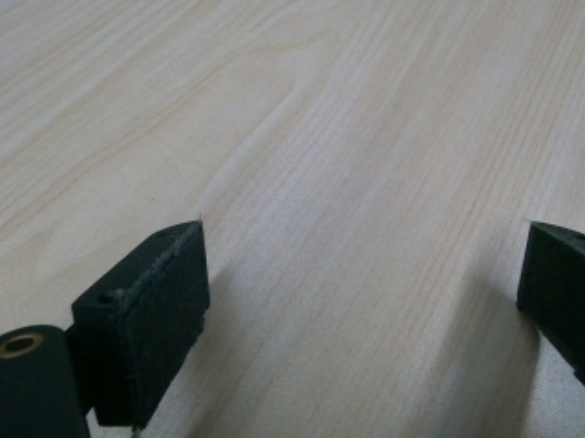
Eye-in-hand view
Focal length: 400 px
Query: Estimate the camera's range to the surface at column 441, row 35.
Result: ~14.7 cm
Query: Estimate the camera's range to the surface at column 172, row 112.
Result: ~13.7 cm
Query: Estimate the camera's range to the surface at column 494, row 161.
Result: ~11.8 cm
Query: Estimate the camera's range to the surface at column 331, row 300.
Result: ~10.3 cm
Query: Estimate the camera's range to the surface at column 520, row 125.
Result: ~12.4 cm
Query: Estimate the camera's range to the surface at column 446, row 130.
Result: ~12.5 cm
